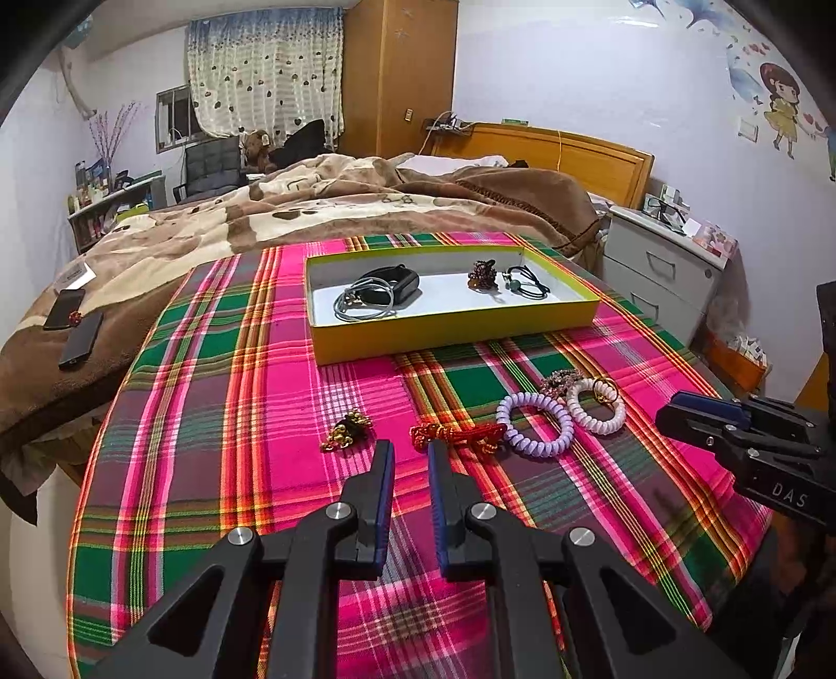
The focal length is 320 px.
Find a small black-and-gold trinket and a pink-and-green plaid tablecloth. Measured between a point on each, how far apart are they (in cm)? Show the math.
Small black-and-gold trinket: at (346, 429), depth ≈ 17.9 cm
Pink-and-green plaid tablecloth: at (220, 397), depth ≈ 20.0 cm
Offset across the image ≈ 10.1 cm
Depth offset = 20.0 - 17.9 = 2.1 cm
Total distance = sqrt(offset across the image^2 + depth offset^2) = sqrt(10.1^2 + 2.1^2) = 10.3 cm
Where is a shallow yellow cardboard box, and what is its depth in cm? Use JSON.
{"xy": [449, 339], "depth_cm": 25.8}
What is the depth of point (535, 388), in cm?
23.0
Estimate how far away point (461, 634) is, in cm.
10.1
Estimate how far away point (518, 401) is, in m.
0.21
